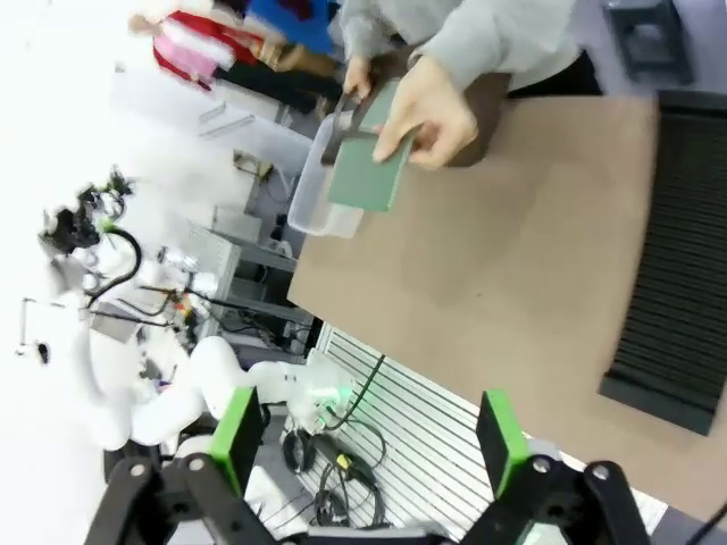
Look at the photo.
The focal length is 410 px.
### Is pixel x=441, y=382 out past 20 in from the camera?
yes

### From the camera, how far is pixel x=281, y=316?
about 222.6 cm

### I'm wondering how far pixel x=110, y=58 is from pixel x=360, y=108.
about 286.9 cm

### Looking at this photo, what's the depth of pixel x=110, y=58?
about 235.0 cm

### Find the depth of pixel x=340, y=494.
about 104.0 cm

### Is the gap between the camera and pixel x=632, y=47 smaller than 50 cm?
no

